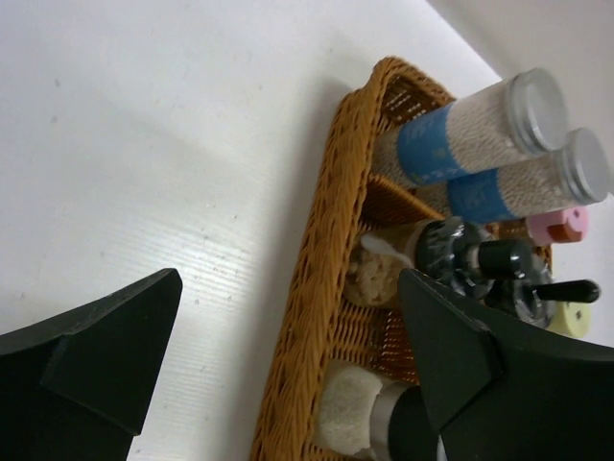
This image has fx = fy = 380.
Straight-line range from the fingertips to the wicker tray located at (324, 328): 10.1 cm.
